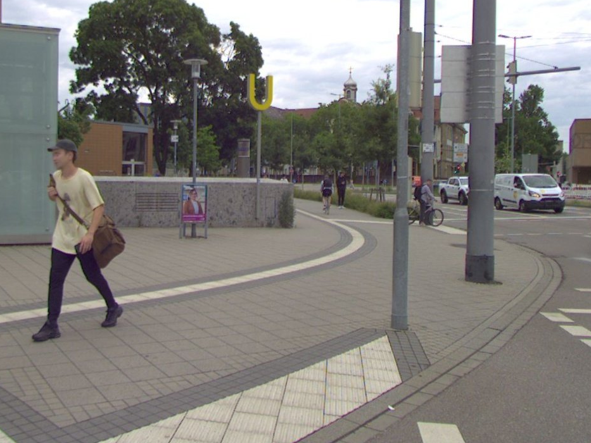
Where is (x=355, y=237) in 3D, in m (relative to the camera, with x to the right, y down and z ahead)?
(1.49, 0.39, 16.61)

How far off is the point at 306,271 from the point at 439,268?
274cm

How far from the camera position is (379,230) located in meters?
19.7

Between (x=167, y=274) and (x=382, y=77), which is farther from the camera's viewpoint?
(x=382, y=77)

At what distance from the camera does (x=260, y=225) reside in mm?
18857

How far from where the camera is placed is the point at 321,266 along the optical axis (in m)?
11.0

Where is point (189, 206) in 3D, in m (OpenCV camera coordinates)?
(-2.52, -0.34, 14.67)

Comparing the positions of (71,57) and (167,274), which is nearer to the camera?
(167,274)

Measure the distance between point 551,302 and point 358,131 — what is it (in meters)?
25.2

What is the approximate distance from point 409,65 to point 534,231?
1689 cm

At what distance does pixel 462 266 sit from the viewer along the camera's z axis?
475 inches

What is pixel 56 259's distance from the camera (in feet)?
18.4

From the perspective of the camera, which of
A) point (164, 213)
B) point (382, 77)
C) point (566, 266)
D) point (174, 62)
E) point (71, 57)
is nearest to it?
point (566, 266)

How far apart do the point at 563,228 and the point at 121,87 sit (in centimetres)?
5719

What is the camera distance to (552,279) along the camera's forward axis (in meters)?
11.2

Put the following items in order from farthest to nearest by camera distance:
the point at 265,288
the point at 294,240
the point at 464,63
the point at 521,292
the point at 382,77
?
the point at 382,77 > the point at 294,240 > the point at 464,63 > the point at 521,292 > the point at 265,288

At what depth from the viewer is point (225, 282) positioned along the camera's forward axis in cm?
879

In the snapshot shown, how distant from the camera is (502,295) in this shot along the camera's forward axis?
30.5 ft

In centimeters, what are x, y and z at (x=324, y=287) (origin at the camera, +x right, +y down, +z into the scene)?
(37, 87, 889)

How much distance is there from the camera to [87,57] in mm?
61207

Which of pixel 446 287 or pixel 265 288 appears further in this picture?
pixel 446 287

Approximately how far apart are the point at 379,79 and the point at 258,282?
26.5 m

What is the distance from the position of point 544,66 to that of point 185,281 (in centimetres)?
2137
